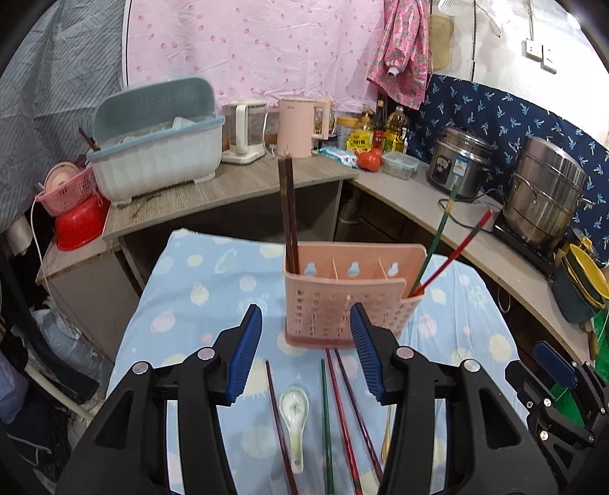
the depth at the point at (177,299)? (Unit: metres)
0.363 m
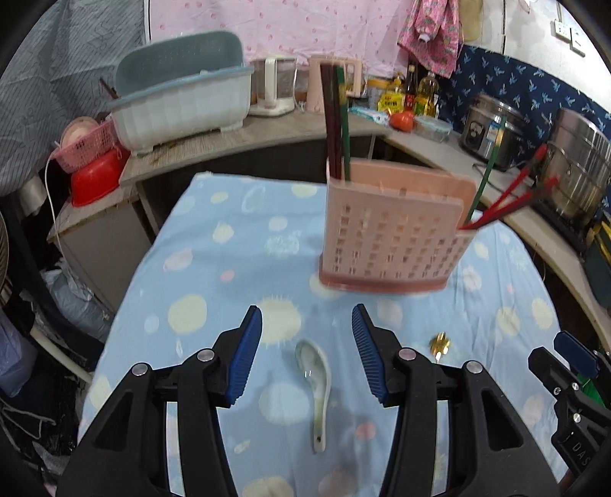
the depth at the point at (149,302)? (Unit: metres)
0.259 m
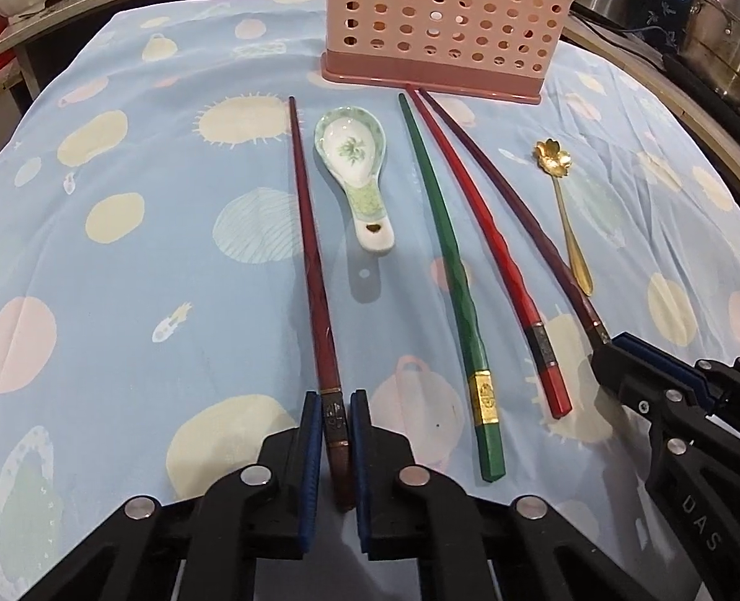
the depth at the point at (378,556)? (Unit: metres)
0.066 m
